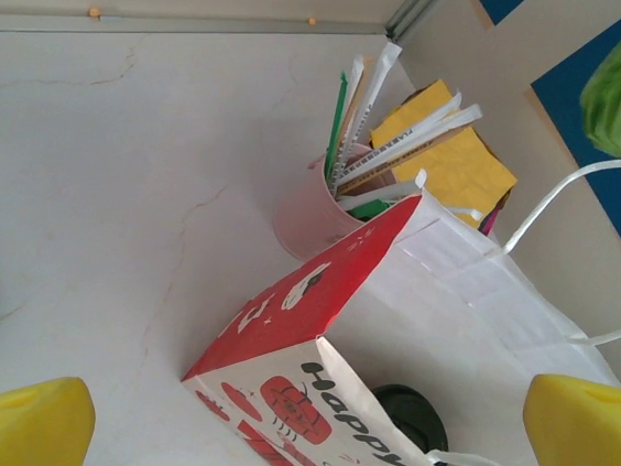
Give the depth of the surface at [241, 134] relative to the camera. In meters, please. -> 0.526
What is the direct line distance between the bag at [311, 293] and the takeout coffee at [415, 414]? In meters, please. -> 0.179
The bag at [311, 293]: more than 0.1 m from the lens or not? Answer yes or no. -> yes
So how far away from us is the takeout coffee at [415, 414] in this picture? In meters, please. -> 0.346
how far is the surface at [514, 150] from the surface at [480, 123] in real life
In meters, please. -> 0.075
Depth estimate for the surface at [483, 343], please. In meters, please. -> 0.311
